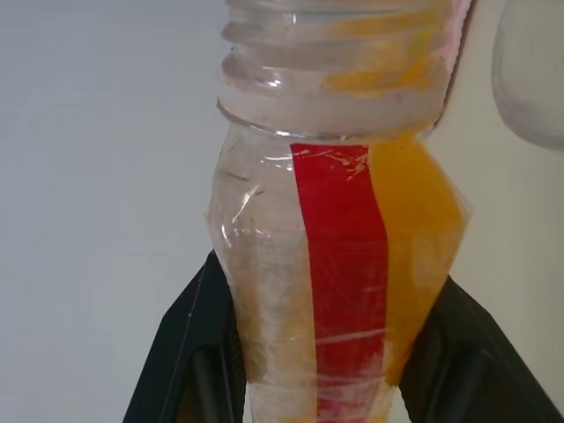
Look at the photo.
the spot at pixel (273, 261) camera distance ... 60 mm
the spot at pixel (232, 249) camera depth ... 63 mm
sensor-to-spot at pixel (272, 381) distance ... 70 mm
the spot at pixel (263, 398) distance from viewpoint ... 73 mm
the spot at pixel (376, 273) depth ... 60 mm
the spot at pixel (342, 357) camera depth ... 65 mm
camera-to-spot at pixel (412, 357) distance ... 69 mm
